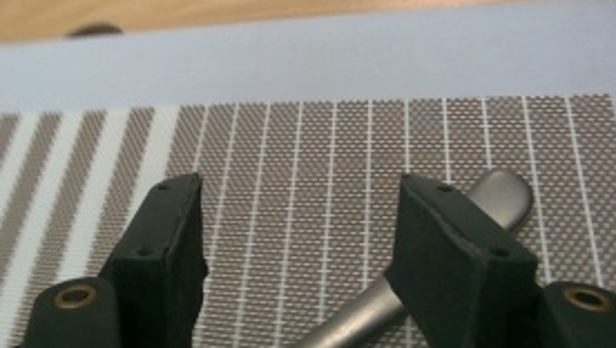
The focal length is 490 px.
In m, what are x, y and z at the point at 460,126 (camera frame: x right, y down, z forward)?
(0.051, -0.016, 0.172)

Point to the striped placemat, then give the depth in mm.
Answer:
(322, 141), 177 mm

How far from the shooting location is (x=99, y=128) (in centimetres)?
19.7

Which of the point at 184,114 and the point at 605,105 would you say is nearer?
the point at 605,105

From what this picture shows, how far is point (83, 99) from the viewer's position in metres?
0.21

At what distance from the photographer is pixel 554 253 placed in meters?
0.15

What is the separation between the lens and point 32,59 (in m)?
0.23

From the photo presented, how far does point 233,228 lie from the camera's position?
166mm

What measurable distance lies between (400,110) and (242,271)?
0.08 meters

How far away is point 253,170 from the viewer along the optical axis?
0.577 feet

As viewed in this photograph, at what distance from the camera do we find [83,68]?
0.22 m

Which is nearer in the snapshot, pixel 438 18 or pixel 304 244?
pixel 304 244

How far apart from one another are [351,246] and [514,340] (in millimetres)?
83

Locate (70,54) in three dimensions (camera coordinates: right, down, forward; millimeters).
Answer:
(-114, -57, 222)

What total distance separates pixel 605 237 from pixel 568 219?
1.0 cm

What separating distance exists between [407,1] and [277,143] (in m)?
0.10

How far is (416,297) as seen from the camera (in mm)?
94

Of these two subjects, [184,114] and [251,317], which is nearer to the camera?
[251,317]

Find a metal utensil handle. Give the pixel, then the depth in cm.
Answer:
(344, 333), 14.2 cm
